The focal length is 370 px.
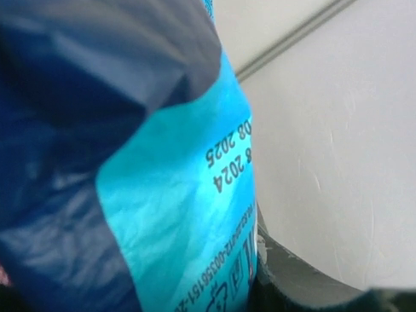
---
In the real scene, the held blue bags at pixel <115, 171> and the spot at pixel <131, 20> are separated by 2.9 centimeters, point to point.
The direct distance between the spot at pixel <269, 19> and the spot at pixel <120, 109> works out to 87.7 centimeters.
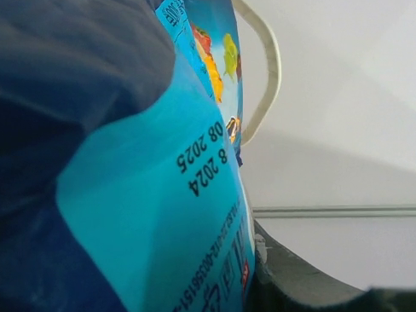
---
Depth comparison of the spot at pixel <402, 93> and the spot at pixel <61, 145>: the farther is the spot at pixel <402, 93>.
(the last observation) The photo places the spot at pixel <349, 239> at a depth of 106.0 centimeters.
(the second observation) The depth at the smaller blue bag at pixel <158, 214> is 6.8 centimeters.
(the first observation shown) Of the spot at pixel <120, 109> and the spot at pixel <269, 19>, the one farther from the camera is the spot at pixel <269, 19>.
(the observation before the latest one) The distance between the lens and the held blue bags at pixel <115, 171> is 6.0 centimeters.
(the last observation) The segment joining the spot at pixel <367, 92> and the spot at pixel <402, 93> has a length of 6.7 centimeters.
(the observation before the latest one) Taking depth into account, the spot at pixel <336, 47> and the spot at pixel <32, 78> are 93.0 centimeters apart.
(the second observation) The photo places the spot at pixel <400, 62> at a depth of 66.6 centimeters.
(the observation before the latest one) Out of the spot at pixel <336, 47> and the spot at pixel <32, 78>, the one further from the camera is the spot at pixel <336, 47>.
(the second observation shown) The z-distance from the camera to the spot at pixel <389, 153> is 88.0 centimeters.
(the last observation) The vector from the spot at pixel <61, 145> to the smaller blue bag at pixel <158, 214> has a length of 2.1 centimeters.
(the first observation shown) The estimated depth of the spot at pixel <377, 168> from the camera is 83.1 centimeters.
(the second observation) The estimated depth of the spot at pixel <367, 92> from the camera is 73.3 centimeters.
